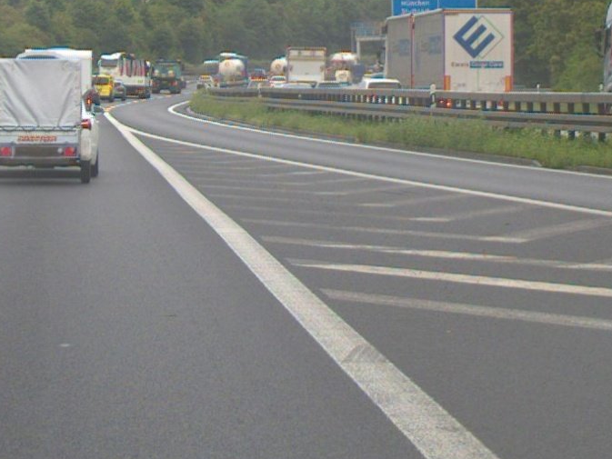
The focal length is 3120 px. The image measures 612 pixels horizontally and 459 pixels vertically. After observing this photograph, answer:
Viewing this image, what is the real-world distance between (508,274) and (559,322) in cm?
448

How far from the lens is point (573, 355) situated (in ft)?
57.0

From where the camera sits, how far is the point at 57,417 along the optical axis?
1391 centimetres

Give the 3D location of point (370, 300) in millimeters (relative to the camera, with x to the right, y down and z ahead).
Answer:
(432, 472, 20953)

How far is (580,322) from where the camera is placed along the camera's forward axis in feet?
64.1

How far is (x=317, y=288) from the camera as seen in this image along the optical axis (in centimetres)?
2236

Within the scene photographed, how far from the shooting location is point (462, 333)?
18721 millimetres

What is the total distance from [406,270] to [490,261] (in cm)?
140

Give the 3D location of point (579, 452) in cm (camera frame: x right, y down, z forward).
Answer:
(112, 91, 1296)

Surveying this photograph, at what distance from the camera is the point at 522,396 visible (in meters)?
15.0

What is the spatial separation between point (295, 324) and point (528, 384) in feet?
12.9

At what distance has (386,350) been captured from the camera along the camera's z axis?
17.3 metres

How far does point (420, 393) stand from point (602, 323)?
4.64 m

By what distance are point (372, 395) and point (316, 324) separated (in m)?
4.25

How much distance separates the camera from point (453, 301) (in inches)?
830

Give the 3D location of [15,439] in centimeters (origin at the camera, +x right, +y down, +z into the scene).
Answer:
(-121, 87, 1305)

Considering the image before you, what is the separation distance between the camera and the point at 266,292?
21.9 meters

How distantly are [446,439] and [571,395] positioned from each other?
75.1 inches
